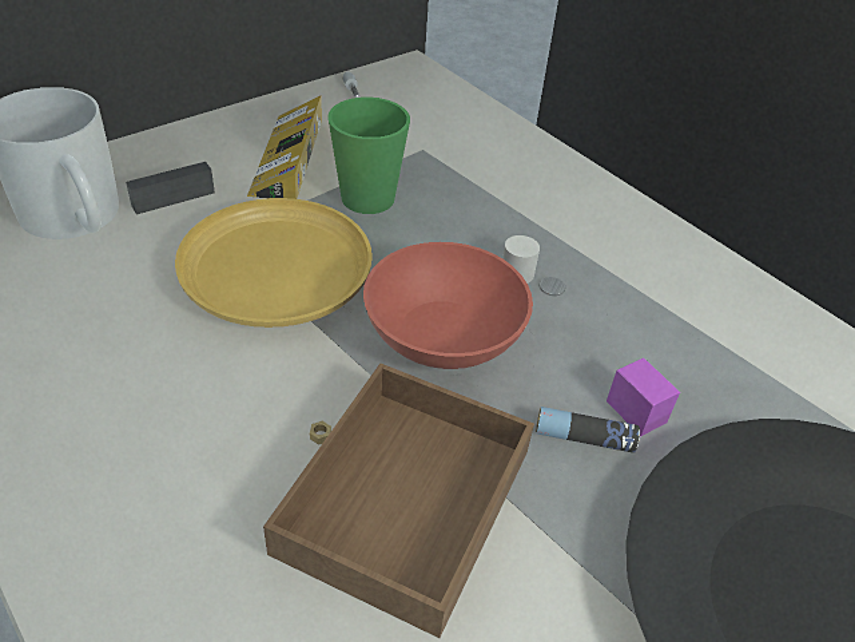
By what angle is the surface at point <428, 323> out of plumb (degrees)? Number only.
90

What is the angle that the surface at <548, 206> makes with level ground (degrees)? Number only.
0

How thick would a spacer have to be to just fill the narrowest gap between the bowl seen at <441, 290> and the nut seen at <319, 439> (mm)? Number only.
68

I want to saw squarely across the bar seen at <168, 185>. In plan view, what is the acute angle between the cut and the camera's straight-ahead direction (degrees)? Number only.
32

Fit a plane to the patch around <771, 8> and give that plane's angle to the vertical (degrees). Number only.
0

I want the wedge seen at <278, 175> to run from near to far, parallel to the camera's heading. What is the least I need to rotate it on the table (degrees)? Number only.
0

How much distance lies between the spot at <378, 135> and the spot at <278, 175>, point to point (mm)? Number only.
94

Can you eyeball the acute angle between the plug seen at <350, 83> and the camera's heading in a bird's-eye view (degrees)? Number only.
20

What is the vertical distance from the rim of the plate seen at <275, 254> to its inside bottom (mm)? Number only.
13

